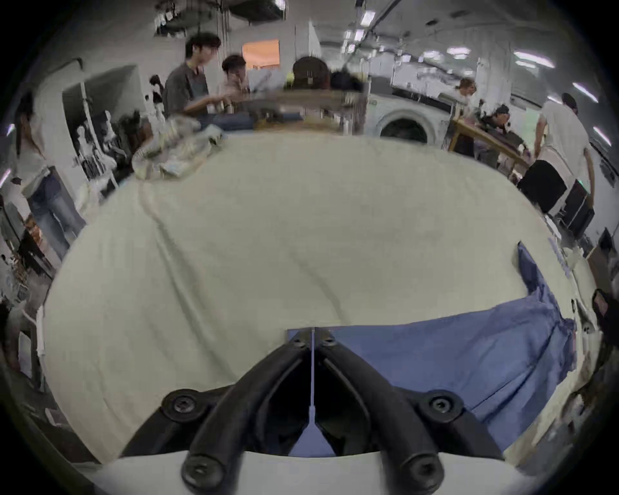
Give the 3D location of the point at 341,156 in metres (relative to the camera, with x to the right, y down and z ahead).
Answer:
(0.089, -0.261, 0.475)

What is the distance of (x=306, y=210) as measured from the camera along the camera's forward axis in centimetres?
30.5

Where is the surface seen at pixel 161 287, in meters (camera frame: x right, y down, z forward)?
(-0.208, 0.056, 0.200)

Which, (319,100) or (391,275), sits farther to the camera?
(319,100)

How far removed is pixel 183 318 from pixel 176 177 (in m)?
0.418

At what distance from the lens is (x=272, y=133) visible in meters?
0.654

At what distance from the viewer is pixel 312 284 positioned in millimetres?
217

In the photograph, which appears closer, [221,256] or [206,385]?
[206,385]

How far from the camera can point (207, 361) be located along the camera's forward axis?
152 millimetres

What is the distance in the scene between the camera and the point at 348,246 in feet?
0.841

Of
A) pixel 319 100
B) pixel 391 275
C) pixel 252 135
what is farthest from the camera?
pixel 319 100

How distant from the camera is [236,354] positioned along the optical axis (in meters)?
0.160

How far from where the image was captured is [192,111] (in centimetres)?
81.6

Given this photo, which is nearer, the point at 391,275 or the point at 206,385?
the point at 206,385

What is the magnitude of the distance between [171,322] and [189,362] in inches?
2.24

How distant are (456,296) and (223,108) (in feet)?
5.128

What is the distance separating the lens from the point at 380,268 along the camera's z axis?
0.760ft

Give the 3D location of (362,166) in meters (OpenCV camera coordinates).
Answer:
(0.136, -0.212, 0.434)

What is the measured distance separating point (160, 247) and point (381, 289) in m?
0.347

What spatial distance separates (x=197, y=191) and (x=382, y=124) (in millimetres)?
1122

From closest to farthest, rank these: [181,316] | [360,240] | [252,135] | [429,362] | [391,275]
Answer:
[429,362] → [181,316] → [391,275] → [360,240] → [252,135]

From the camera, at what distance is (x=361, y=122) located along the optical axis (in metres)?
0.976

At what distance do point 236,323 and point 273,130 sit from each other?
55.68 inches
